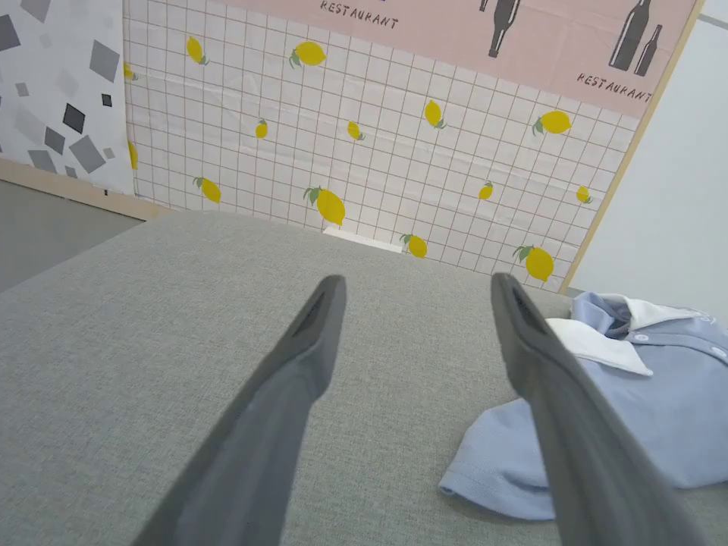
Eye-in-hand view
- Distance from camera: which is greater, the spot at pixel <540, 70> or the garment @ <694, 409>?
- the spot at pixel <540, 70>
- Distance of the spot at pixel <407, 398> from the lens? Answer in m.
- 0.28m
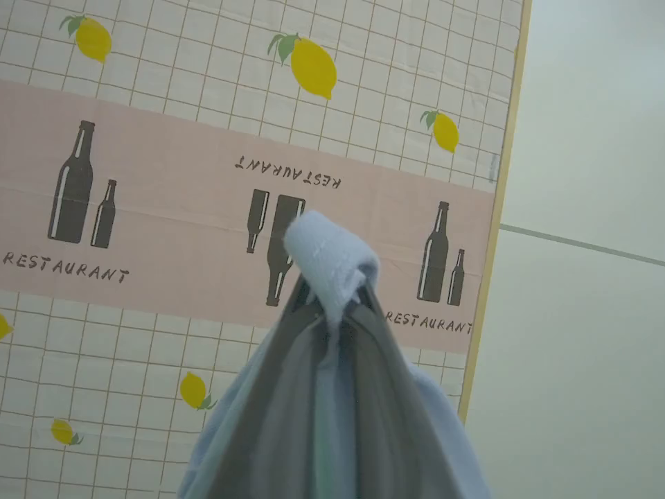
- Distance from camera: which is greater, the spot at pixel <617, 281> or the spot at pixel <60, 98>?
- the spot at pixel <617, 281>
- Distance of the white checked tablecloth @ <153, 387> from the lens? Answer in m.
- 0.52m
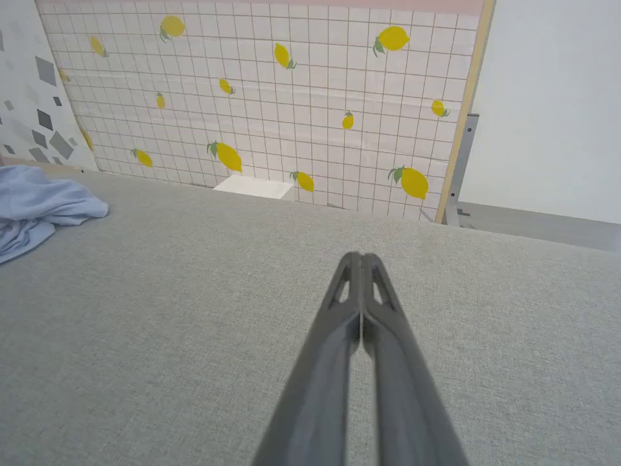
- Distance from camera: which is greater, the spot at pixel <16, 199> or the spot at pixel <467, 155>?
- the spot at pixel <467, 155>
- Distance of the garment @ <7, 213> from the lens? Answer in m.
- 0.37m
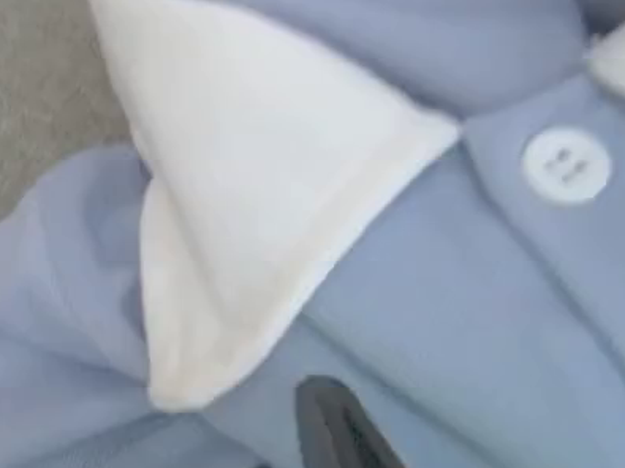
- Distance from camera: which is greater, the spot at pixel <125, 272> or the garment @ <477, 356>?
- the spot at pixel <125, 272>
- Distance of the spot at pixel <90, 424> from the lens? Answer in m.
- 0.14m
